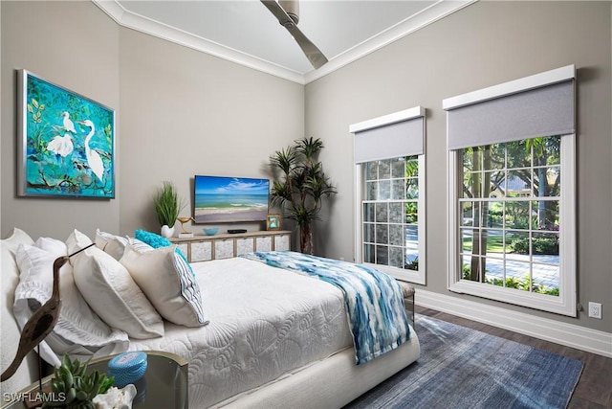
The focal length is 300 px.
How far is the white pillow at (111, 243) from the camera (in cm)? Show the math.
Edge pixels: (94, 239), (124, 250)
Real span ≈ 16.7 cm
Span in pixels = √((124 - 94)² + (250 - 239)²) = 32 px
Depth = focal length · real span / span in pixels = 300 · 16.7 / 32 = 156.6 cm
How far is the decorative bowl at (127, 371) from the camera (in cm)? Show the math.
Edge pixels: (107, 369), (146, 369)
Real span ≈ 11.3 cm
Span in pixels = 146 - 107 = 39 px
Depth = focal length · real span / span in pixels = 300 · 11.3 / 39 = 86.9 cm
